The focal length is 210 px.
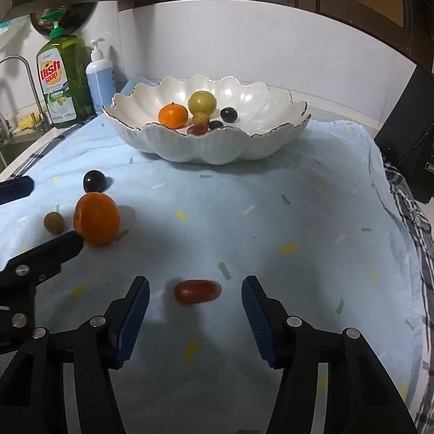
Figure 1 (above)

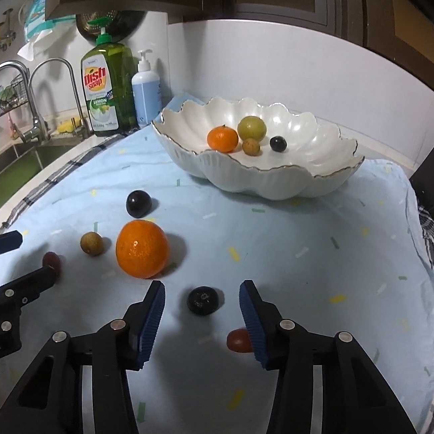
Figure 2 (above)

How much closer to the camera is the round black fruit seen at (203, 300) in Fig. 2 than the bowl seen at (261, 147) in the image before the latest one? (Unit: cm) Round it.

6 centimeters

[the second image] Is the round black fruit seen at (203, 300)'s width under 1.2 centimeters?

no

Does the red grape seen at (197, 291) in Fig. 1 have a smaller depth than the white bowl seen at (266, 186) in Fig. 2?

yes

